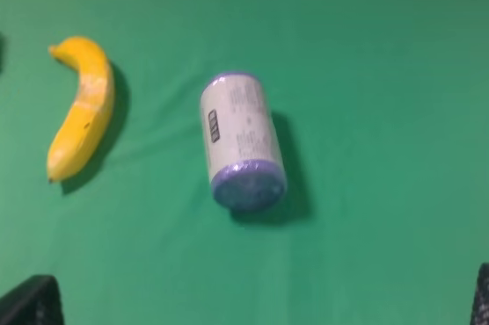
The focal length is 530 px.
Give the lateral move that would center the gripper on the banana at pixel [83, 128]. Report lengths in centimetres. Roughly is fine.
It comes to 14 centimetres left.
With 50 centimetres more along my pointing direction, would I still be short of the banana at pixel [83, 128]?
no
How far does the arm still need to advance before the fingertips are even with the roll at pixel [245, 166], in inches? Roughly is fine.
Still 11 inches.
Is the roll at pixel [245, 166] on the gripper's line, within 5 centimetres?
no
